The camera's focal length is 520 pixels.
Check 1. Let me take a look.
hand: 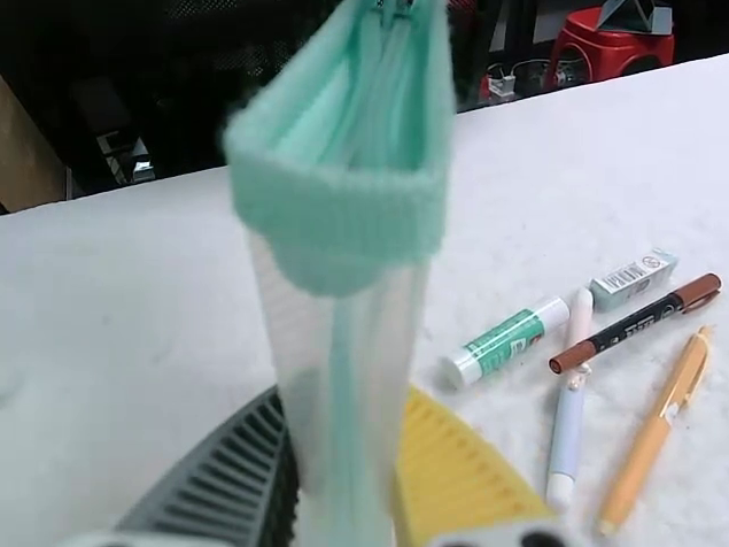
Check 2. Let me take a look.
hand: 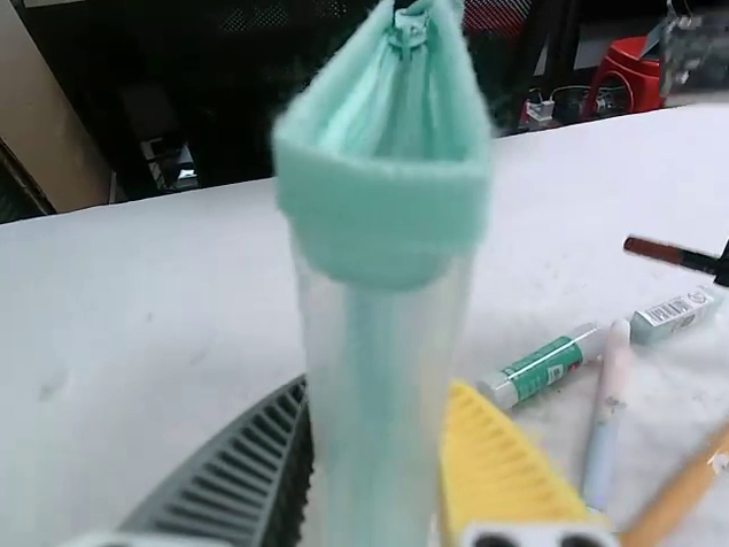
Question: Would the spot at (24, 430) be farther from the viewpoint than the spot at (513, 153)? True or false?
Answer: false

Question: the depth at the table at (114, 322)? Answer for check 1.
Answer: 0.336 m

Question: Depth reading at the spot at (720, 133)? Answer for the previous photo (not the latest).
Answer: 0.449 m

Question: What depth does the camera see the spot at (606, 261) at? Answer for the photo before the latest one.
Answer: 0.353 m

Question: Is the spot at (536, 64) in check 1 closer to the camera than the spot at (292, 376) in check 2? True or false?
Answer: false

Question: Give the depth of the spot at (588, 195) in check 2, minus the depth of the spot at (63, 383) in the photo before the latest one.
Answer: 0.125 m

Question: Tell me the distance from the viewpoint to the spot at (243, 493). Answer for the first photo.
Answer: 0.087 m

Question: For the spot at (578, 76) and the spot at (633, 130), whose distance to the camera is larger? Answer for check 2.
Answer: the spot at (578, 76)

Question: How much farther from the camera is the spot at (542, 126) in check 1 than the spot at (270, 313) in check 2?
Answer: 0.134 m

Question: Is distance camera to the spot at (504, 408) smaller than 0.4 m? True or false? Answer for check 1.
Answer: true

